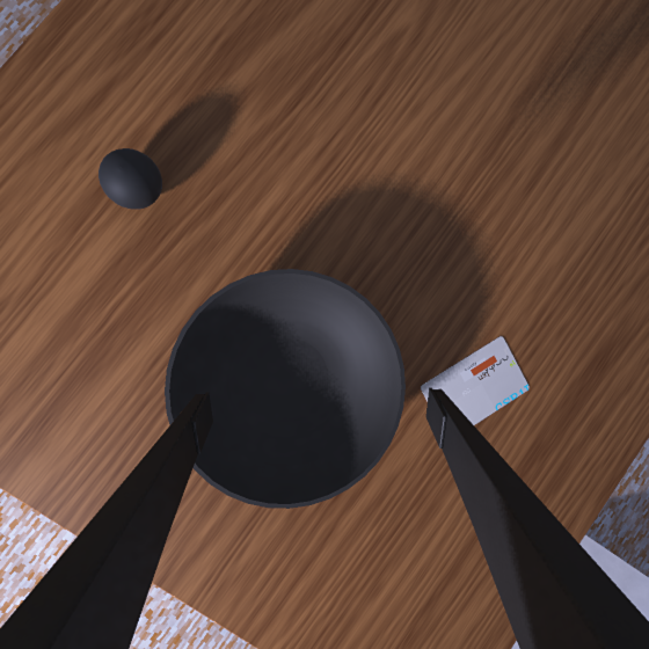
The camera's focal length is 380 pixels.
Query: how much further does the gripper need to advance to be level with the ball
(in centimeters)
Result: 12.2
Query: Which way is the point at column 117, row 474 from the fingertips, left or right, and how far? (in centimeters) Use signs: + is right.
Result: -15.2
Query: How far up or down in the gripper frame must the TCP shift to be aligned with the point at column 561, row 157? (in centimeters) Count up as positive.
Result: 11.0
